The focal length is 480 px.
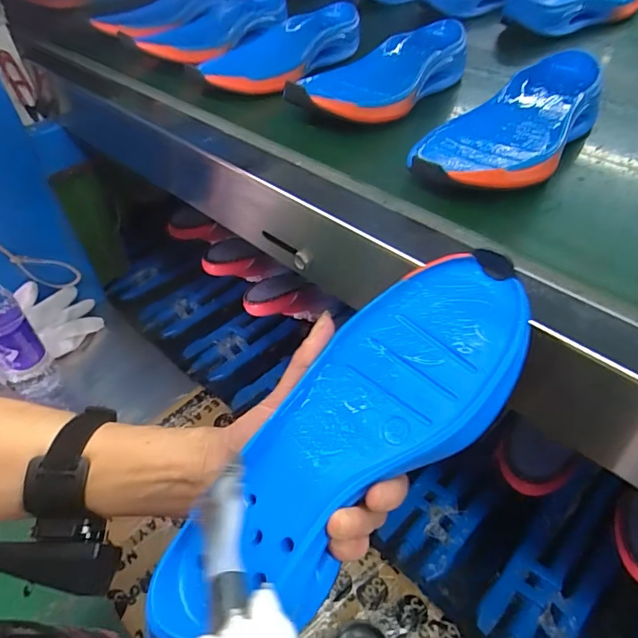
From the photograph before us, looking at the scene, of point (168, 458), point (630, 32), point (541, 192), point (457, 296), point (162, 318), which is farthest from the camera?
point (162, 318)

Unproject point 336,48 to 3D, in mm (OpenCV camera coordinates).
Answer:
(21, -321, 572)

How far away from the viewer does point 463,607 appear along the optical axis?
0.702 m

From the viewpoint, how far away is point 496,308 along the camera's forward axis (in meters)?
0.251

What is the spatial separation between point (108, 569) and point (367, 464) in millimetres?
193

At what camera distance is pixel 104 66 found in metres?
0.606

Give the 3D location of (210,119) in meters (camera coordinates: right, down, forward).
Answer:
(-0.108, -0.199, 0.482)

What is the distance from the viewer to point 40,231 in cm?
73.6

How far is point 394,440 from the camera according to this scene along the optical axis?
252 mm

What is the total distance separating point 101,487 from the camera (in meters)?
0.300

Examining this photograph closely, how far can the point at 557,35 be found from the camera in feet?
1.956

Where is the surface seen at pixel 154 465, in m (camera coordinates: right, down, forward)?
(-0.103, 0.091, 0.301)

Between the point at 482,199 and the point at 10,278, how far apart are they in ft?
2.220

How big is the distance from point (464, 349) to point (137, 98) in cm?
47.9

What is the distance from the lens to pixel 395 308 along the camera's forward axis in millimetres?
279

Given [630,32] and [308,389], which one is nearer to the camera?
[308,389]

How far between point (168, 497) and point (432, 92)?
1.484 feet

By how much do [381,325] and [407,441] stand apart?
69mm

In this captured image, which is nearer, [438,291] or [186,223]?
[438,291]

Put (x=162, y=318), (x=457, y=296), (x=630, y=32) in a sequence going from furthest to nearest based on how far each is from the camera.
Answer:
1. (x=162, y=318)
2. (x=630, y=32)
3. (x=457, y=296)

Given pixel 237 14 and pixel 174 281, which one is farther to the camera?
pixel 174 281

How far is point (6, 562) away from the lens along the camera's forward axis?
0.300 metres

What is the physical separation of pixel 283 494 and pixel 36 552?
167mm
